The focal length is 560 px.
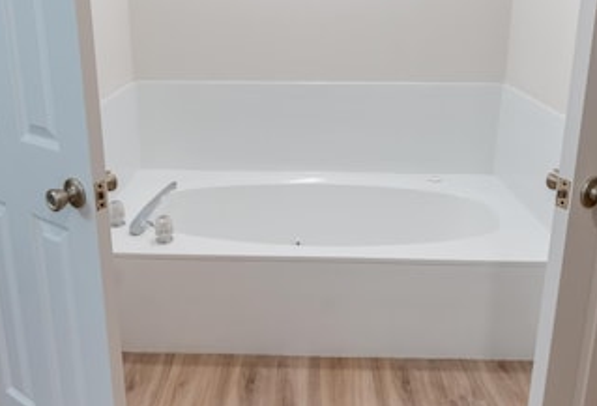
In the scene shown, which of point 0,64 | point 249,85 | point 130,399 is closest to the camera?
point 0,64

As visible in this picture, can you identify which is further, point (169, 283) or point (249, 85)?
point (249, 85)

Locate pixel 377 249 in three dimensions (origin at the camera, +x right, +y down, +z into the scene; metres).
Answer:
(0.29, 0.16, 2.06)

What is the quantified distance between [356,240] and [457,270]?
950 millimetres

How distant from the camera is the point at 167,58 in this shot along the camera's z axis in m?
2.91

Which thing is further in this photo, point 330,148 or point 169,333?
point 330,148

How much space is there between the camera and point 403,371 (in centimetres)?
210

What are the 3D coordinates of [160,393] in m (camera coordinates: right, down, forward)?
(-0.47, 0.64, 2.02)

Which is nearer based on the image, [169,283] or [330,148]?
[169,283]

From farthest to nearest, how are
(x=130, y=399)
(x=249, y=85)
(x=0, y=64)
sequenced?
(x=249, y=85) → (x=130, y=399) → (x=0, y=64)

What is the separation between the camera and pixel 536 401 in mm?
1338

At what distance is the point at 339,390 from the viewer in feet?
6.59

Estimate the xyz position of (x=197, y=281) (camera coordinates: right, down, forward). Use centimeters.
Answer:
(-36, 28, 210)

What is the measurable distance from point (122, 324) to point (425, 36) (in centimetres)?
193

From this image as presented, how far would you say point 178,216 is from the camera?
2781 millimetres

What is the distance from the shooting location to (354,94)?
2.89 meters

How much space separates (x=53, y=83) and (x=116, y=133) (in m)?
1.55

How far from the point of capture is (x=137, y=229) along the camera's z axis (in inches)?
87.5

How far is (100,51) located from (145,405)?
1.46 m

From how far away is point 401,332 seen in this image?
6.96 ft

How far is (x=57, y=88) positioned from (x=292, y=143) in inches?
76.6

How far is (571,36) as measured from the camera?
2024 millimetres

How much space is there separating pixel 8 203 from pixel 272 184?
1644 millimetres
